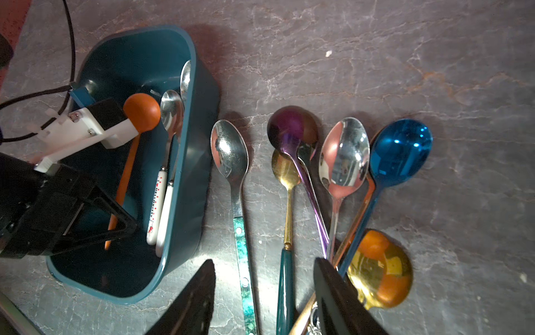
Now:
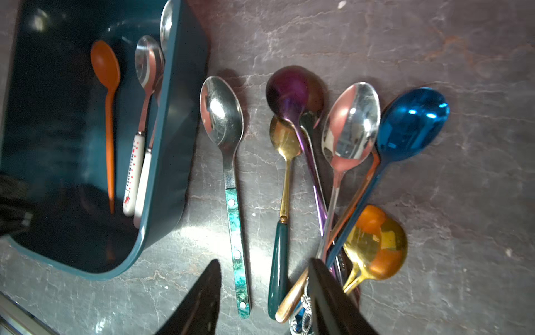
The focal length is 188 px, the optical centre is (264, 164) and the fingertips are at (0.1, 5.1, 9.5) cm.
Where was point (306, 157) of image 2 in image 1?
[305, 186]
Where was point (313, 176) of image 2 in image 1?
[313, 203]
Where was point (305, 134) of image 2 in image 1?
[302, 164]
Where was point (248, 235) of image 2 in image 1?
[255, 262]
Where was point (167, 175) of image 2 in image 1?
[186, 203]
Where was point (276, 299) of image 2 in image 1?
[284, 330]
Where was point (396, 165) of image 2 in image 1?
[392, 190]
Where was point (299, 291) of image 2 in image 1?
[306, 321]
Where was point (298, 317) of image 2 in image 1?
out of view
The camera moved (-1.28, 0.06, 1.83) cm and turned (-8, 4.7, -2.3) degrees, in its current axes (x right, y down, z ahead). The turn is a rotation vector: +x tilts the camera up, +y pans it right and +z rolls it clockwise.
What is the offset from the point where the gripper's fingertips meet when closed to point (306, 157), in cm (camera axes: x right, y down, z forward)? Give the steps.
Match in image 1: (305, 186)
Lens distortion: small
Without the rotation = (305, 186) rotated by (8, -4.7, 2.3) degrees = (288, 161)
Disparity in x = 288 - 306 = -18 px
Pixels from centre = 288 - 264 = 24 px
Depth = (focal length · move right - pixels from centre · move ahead) / disparity = (188 · (-1.28) - 24 · 1.83) / (-18) = (-240.64 - 43.92) / (-18) = -284.56 / (-18) = 15.8 cm
Right of the camera = (x - centre x) · depth / focal length = (306 - 264) · 15.8 / 188 = 3.5 cm
Down from the camera = (y - centre y) · depth / focal length = (157 - 164) · 15.8 / 188 = -0.6 cm
Offset = (right, down, depth) - fingertips = (3.5, -0.6, 15.8) - (0.1, 5.1, 9.5) = (3.4, -5.7, 6.3) cm
Would the fingertips close on that exact spot? no
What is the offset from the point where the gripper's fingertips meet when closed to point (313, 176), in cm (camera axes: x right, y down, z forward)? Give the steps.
Match in image 1: (313, 203)
Lens distortion: small
Without the rotation = (313, 203) rotated by (8, -4.7, 2.3) degrees = (295, 177)
Disparity in x = 295 - 313 = -18 px
Pixels from centre = 295 - 264 = 31 px
Depth = (focal length · move right - pixels from centre · move ahead) / disparity = (188 · (-1.28) - 31 · 1.83) / (-18) = (-240.64 - 56.73) / (-18) = -297.37 / (-18) = 16.5 cm
Right of the camera = (x - centre x) · depth / focal length = (313 - 264) · 16.5 / 188 = 4.3 cm
Down from the camera = (y - centre y) · depth / focal length = (176 - 164) · 16.5 / 188 = 1.1 cm
Offset = (right, down, depth) - fingertips = (4.3, 1.1, 16.5) - (0.1, 5.1, 9.5) = (4.2, -4.0, 7.0) cm
Would the fingertips close on that exact spot? no
